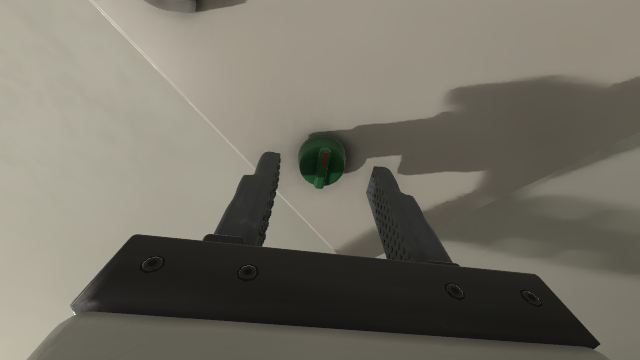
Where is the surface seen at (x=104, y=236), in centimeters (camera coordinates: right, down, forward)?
(-33.9, 8.9, 39.5)

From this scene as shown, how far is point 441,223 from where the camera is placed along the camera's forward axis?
0.664 ft

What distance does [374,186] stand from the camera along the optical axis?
144 millimetres

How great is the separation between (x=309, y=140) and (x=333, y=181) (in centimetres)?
3.0

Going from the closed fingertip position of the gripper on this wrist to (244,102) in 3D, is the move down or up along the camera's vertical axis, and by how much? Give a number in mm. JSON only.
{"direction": "up", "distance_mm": 43}

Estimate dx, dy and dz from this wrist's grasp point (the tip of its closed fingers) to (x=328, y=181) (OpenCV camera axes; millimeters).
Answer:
(2, 5, 8)

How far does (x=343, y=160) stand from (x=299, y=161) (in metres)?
0.027

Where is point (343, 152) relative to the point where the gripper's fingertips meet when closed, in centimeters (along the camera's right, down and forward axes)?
(1.2, -1.4, 0.8)

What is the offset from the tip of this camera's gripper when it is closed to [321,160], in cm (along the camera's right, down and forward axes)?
(-0.2, -0.8, -0.4)

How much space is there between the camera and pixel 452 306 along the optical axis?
58 mm

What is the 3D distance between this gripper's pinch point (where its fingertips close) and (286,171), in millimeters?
36

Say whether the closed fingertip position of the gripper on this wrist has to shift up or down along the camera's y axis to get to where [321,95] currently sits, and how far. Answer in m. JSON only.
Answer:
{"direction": "up", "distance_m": 0.047}

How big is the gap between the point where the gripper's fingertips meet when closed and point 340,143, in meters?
0.026

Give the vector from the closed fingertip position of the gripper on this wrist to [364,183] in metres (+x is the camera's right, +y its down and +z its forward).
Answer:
(0.029, 0.006, 0.030)

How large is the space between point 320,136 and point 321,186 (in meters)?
0.032

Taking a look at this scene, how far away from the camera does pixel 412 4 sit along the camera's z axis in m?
0.128

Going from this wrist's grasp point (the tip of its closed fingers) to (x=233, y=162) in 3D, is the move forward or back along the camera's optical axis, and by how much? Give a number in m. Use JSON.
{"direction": "forward", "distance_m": 0.178}

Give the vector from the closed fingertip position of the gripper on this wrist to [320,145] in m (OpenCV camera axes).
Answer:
(-0.003, -0.017, -0.002)

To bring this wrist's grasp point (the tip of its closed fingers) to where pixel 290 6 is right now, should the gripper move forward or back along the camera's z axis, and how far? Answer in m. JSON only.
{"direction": "back", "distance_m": 0.025}

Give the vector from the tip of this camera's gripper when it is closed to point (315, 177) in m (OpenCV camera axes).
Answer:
(-0.006, 0.002, 0.004)
